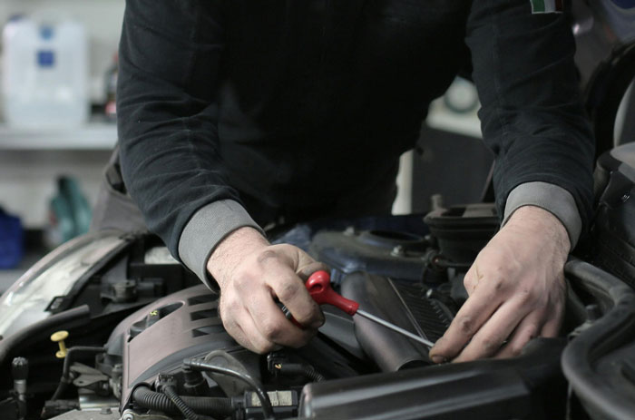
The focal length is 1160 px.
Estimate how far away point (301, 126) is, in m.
1.68
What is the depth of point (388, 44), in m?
1.59
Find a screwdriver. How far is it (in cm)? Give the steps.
Position in the image: (347, 305)
Edges: (306, 283), (431, 346)
Apparent span = sqrt((431 - 306)**2 + (346 - 283)**2) = 140 px
Physical span ~ 14.1 cm
Distance from the camera = focal length * physical span / apparent span = 1160 * 14.1 / 140 = 116.8 cm
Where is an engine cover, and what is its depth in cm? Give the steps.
Position in the image: (168, 336)
Edges: (109, 356), (217, 308)
Apparent span = sqrt((217 - 109)**2 + (356 - 308)**2) = 118 px
Physical span ~ 12.9 cm
Distance from the camera = focal length * physical span / apparent span = 1160 * 12.9 / 118 = 126.8 cm
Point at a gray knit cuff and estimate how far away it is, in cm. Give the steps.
Position in the image: (210, 234)
Edges: (187, 266), (235, 201)
Apparent span = sqrt((235 - 187)**2 + (266 - 201)**2) = 81 px
Physical span ~ 8.8 cm
Distance from the camera = focal length * physical span / apparent span = 1160 * 8.8 / 81 = 126.0 cm
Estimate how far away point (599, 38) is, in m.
1.53
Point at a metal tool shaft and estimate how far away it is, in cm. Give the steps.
Position in the image: (395, 327)
Edges: (357, 310), (434, 345)
Apparent span = sqrt((434 - 357)**2 + (345 - 310)**2) = 85 px
Physical span ~ 8.5 cm
Distance from the camera = focal length * physical span / apparent span = 1160 * 8.5 / 85 = 116.0 cm
